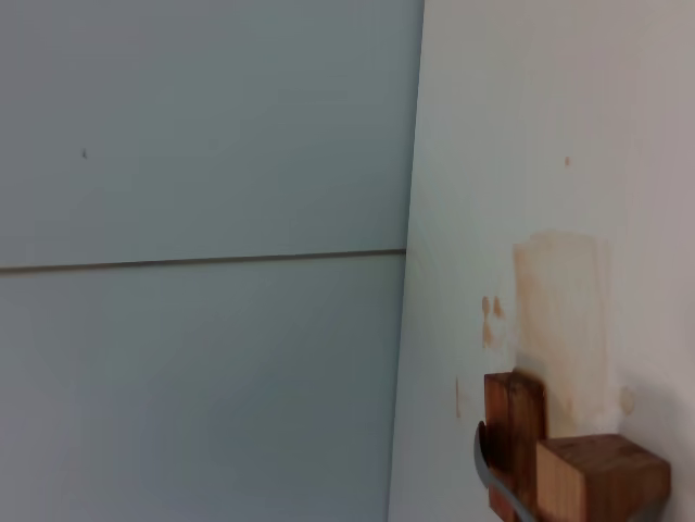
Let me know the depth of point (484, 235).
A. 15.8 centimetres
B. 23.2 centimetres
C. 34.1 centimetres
C
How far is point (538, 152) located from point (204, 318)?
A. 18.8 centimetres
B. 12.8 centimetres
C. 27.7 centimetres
C
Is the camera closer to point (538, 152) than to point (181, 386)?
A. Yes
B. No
A
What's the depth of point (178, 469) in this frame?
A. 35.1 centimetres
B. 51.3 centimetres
B
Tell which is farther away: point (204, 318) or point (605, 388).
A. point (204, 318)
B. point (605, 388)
A
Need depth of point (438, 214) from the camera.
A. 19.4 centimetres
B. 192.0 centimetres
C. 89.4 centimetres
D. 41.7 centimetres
D
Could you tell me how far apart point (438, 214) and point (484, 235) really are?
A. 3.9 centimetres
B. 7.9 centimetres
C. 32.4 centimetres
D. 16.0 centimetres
B
